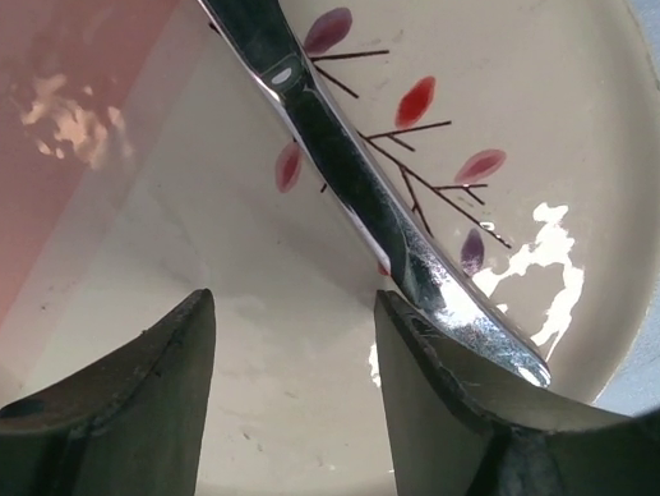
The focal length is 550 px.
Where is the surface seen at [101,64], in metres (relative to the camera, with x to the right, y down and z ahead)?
(-0.056, -0.045, 0.131)

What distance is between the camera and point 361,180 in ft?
0.45

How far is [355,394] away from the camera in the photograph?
16.9 cm

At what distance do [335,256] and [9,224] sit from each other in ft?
0.30

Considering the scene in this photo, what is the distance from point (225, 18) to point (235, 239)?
0.186 ft

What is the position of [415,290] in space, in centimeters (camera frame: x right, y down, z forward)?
(2.3, 1.2, 15.1)

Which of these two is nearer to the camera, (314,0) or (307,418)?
(314,0)

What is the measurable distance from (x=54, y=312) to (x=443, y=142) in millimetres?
123

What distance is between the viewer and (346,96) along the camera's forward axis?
0.432ft

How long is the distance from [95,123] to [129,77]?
0.02m

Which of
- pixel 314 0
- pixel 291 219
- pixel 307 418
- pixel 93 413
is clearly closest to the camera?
pixel 93 413

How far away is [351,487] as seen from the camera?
0.18 m

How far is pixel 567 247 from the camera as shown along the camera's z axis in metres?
0.14

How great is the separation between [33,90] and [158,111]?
3.3 centimetres

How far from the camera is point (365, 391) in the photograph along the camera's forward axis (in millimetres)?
168

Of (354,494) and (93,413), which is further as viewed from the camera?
(354,494)

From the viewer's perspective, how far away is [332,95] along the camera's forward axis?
0.433ft

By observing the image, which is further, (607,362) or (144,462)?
(607,362)

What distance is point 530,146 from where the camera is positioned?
13.5 centimetres

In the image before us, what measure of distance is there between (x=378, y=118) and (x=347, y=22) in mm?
23

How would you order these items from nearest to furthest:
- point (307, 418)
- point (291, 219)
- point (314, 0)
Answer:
point (314, 0) → point (291, 219) → point (307, 418)

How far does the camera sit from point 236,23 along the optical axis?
12.3 centimetres

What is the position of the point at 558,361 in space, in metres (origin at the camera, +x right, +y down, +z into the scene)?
(0.064, 0.032, 0.158)
